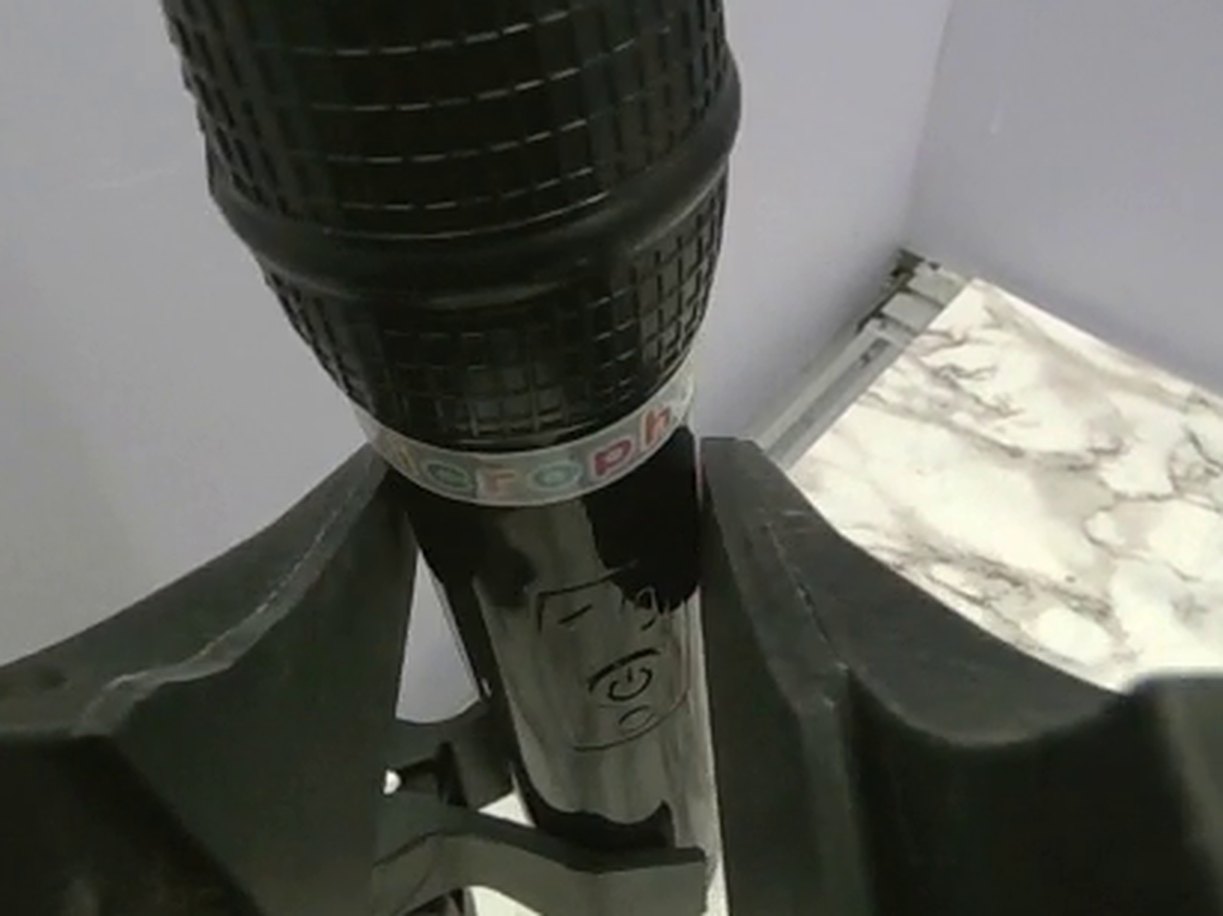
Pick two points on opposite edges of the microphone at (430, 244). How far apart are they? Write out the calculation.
Physical size ≈ 3.8 cm
Opposite edges: (265, 277), (723, 186)
Apparent size = sqrt((723 - 265)^2 + (277 - 186)^2) = 467 px
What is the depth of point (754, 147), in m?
0.522
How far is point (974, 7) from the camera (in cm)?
62.2
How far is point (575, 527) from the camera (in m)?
0.113
